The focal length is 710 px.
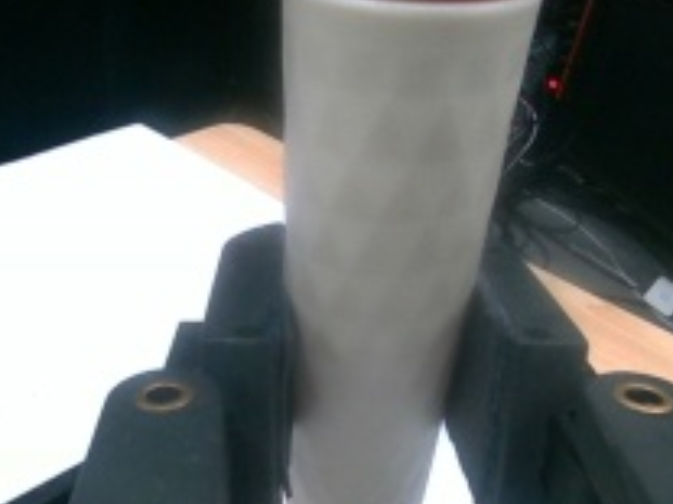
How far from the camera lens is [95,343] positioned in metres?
0.319

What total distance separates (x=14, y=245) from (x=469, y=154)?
1.163 feet

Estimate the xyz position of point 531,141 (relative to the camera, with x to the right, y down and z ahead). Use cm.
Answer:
(49.0, -27.9, 181.5)

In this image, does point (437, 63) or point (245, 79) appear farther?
point (245, 79)

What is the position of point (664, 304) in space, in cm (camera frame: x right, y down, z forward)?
(71.3, 11.4, 156.6)

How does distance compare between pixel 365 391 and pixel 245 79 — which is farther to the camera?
pixel 245 79

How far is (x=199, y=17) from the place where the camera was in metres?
1.232

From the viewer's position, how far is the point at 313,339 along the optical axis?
88mm

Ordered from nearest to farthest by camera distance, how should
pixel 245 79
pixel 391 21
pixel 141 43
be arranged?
1. pixel 391 21
2. pixel 141 43
3. pixel 245 79

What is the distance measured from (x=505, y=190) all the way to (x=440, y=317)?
1800 mm

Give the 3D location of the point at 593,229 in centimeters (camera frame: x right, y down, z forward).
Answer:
(65.4, -5.7, 183.5)

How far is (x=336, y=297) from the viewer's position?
8.3 cm

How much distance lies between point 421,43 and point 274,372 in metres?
0.038

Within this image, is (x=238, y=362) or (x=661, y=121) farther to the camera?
(x=661, y=121)

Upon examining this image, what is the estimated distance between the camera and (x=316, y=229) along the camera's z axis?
8.0 centimetres

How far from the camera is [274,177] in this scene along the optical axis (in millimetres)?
515

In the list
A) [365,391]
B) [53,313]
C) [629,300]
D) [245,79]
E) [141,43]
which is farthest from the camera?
[629,300]

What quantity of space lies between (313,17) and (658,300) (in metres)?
1.669

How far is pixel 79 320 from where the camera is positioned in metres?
0.332

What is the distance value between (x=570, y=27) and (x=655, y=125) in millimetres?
326

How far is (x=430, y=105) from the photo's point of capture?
0.228 feet

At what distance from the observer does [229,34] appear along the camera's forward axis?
1.318 meters

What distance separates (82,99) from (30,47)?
12.2 centimetres
